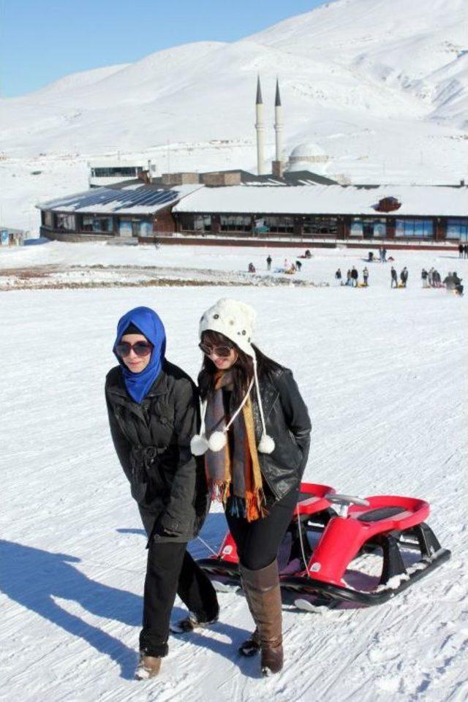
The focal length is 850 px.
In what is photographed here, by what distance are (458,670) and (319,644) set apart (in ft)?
2.11

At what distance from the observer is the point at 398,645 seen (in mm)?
3918

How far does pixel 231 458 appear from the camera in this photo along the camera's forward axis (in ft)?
11.6

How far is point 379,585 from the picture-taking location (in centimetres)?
438

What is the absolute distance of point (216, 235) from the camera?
56.9m

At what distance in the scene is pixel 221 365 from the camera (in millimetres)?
3498

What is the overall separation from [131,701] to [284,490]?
1074 millimetres

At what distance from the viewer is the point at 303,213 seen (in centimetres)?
5425

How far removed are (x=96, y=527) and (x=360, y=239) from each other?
49545 millimetres

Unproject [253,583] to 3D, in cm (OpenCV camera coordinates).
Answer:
(8, 98, 359)

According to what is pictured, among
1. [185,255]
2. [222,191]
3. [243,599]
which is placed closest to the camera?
[243,599]

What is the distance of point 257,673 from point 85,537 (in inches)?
86.6

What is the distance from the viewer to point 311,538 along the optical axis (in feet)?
16.9

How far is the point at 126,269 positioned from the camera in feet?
132

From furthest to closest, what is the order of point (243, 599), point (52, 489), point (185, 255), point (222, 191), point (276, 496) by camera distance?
point (222, 191) → point (185, 255) → point (52, 489) → point (243, 599) → point (276, 496)

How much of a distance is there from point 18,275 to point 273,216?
23.1 m

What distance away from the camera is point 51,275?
35531 mm

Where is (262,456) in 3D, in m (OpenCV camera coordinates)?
(0.12, 0.44, 3.51)

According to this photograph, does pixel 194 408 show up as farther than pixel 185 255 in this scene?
No

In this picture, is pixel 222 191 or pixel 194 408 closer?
pixel 194 408

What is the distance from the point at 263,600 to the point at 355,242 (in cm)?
5025

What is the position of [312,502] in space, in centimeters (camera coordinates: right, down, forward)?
(45, 87, 489)

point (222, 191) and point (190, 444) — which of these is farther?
point (222, 191)
